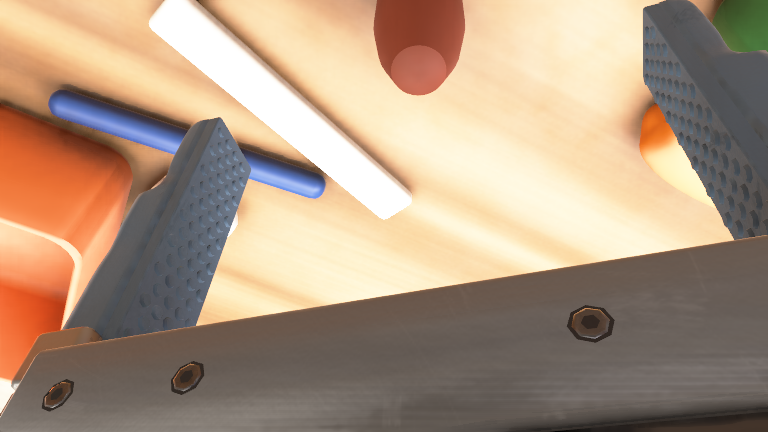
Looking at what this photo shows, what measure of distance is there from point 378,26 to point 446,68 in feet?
0.080

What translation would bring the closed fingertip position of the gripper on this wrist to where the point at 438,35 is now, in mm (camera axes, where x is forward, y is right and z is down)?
(-11, 3, -13)

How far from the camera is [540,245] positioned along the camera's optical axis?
0.860 ft

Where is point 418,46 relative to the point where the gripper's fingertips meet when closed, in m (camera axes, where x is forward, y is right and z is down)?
(-0.013, -0.002, -0.010)

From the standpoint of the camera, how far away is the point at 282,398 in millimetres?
66

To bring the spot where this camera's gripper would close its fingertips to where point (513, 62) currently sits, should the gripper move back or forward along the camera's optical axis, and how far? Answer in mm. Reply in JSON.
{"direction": "forward", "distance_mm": 49}

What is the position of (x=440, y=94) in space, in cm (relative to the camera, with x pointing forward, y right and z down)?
(21.0, 2.1, -4.5)

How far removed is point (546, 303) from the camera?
0.065 metres

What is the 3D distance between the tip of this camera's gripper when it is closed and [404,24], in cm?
2.0

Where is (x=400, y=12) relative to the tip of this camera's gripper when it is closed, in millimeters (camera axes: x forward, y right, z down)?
(-6, -6, -21)

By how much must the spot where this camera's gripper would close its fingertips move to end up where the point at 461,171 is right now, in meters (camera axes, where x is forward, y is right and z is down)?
(0.084, 0.022, 0.013)

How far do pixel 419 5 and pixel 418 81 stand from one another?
21mm

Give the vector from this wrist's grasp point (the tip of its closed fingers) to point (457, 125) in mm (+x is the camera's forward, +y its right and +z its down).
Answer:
(68, 18, -4)

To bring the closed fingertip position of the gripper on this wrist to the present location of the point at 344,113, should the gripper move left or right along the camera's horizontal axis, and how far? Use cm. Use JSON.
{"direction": "left", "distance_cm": 2.5}

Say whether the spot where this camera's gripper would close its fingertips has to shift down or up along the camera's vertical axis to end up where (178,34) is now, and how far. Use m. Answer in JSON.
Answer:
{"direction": "up", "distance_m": 0.030}

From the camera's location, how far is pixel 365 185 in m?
0.232

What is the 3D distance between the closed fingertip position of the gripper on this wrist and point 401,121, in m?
0.068

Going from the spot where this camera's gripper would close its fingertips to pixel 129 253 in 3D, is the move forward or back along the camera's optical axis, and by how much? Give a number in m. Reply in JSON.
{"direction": "back", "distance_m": 0.031}

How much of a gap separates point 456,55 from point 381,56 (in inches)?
0.78

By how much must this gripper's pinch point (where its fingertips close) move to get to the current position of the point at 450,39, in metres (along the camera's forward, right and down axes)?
(-0.008, 0.007, -0.013)
